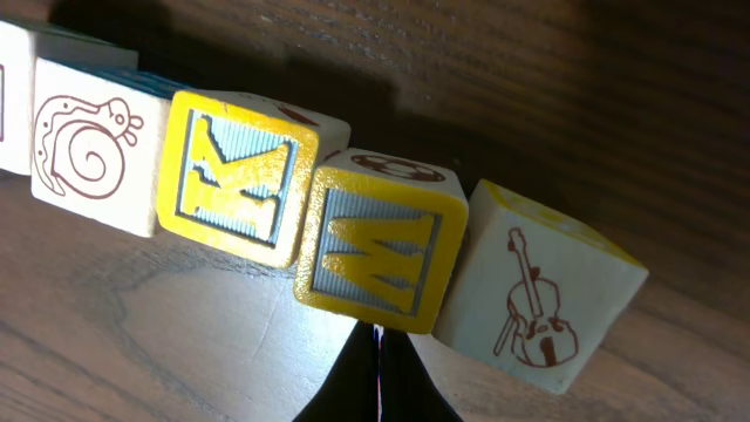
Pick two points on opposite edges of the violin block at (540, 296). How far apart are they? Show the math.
Real size ~ 3.0 cm
Endpoints: (459, 260), (608, 326)
Size in the image = sqrt((608 - 459)**2 + (326 - 260)**2) = 163 px
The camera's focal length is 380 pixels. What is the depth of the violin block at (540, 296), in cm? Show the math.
Distance = focal length * real size / size in the image = 380 * 3.0 / 163 = 7.0 cm
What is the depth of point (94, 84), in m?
0.07
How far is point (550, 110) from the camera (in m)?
0.09
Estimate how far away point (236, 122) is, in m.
0.07
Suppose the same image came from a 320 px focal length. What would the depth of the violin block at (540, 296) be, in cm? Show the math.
Distance = focal length * real size / size in the image = 320 * 3.0 / 163 = 5.9 cm
